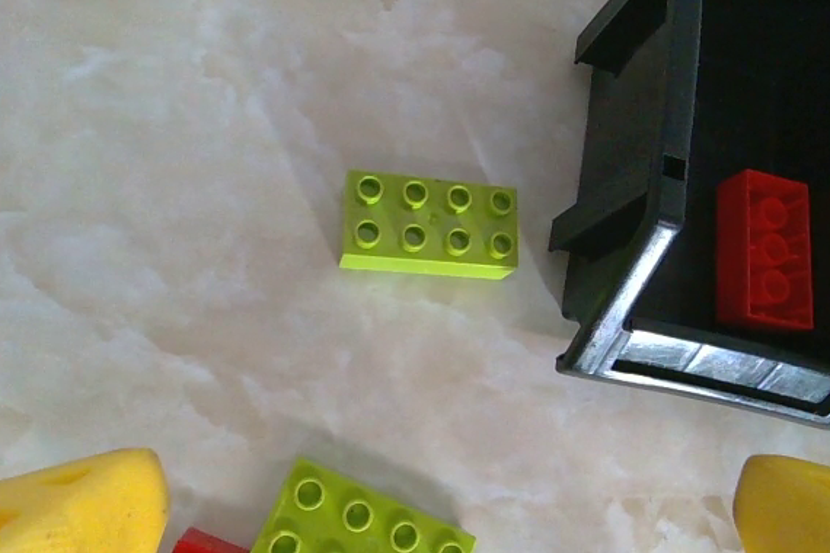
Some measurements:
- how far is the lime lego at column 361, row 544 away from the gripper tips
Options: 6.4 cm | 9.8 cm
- 9.8 cm
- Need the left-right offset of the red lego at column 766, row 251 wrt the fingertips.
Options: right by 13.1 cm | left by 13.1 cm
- right by 13.1 cm
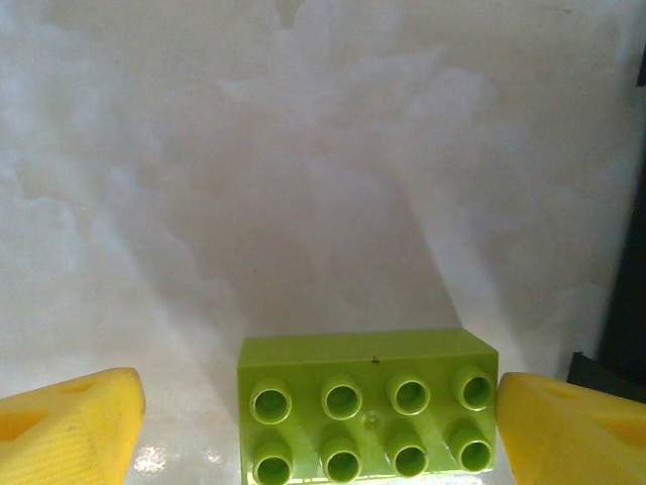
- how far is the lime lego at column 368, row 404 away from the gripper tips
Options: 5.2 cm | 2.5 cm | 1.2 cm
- 1.2 cm
